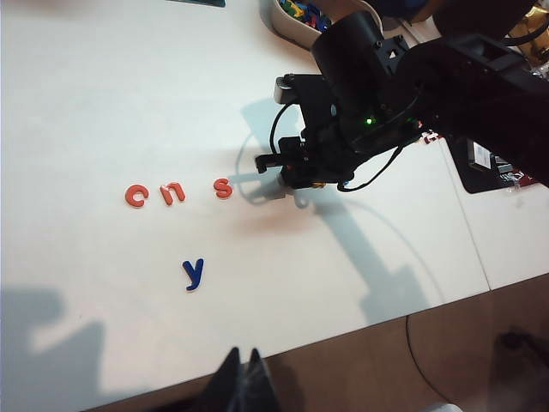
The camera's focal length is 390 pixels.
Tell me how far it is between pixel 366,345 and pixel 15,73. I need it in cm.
~123.1 cm

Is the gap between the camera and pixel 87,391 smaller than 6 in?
no

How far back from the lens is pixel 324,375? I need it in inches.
~48.1 in

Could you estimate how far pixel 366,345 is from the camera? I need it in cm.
~132.0 cm

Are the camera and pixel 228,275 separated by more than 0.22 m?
yes

